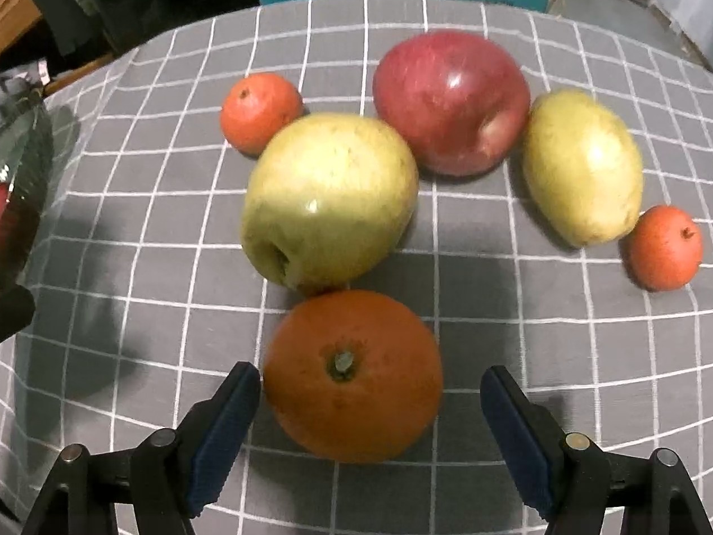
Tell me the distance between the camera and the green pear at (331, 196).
~10.5 centimetres
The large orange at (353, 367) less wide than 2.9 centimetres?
No
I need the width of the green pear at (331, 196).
~5.9 centimetres
